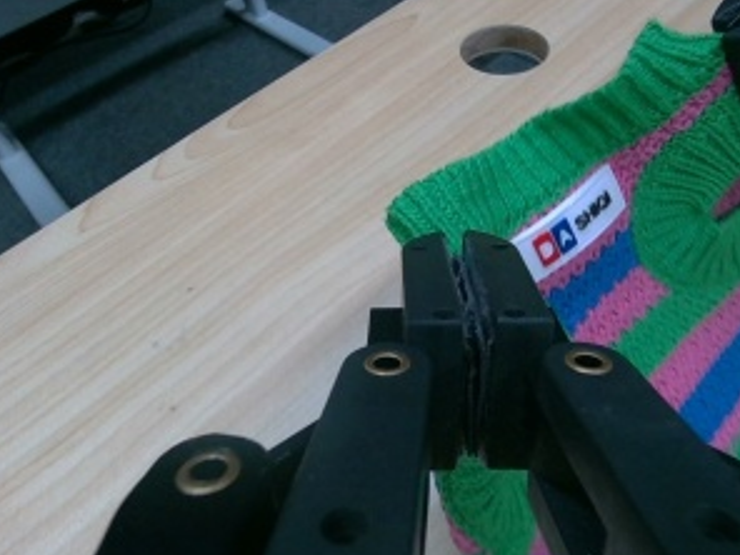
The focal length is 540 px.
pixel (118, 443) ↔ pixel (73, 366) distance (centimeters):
4.2
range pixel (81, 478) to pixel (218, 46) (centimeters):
154.9
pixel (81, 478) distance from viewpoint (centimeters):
19.1
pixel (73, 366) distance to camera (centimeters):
21.9
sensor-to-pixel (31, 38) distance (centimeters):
159.0
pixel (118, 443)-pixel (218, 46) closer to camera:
pixel (118, 443)
